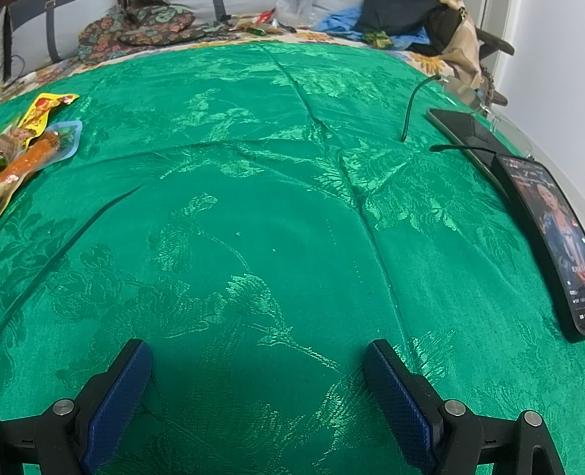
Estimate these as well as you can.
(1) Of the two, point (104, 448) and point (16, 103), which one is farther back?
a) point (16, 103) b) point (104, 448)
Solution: a
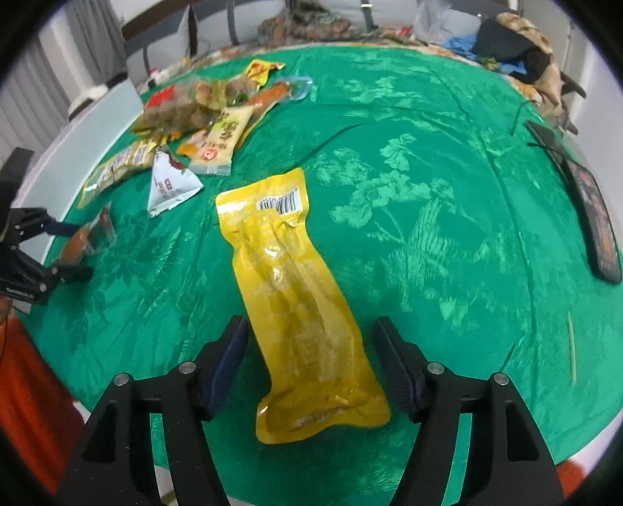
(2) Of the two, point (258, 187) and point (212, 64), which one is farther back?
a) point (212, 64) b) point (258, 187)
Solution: a
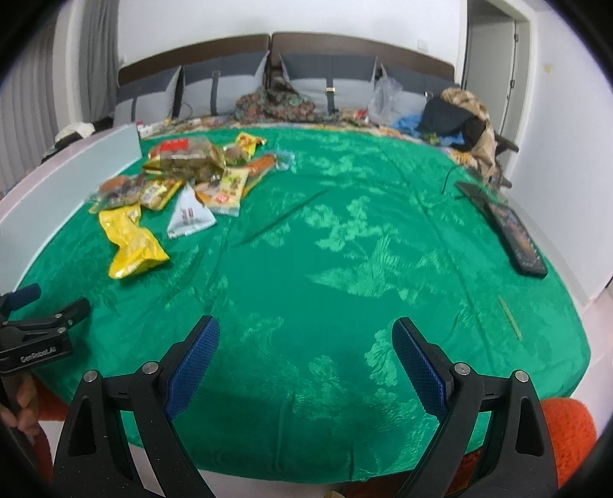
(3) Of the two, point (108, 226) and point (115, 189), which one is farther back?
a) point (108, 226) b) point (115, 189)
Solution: b
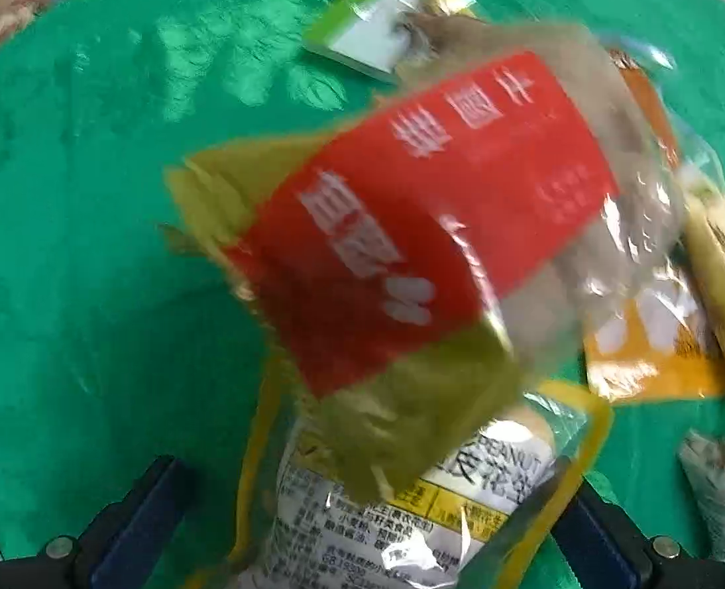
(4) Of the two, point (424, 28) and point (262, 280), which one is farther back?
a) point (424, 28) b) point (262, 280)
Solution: a
